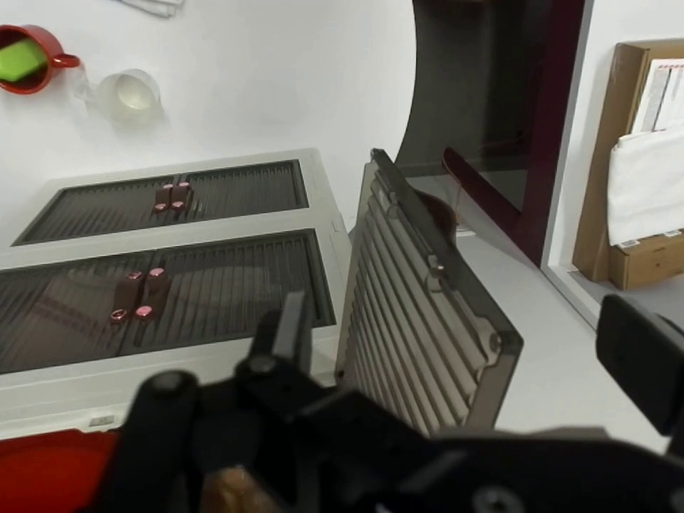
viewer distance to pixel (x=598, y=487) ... 0.085m
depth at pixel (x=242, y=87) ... 0.859m
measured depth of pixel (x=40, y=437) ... 0.455m
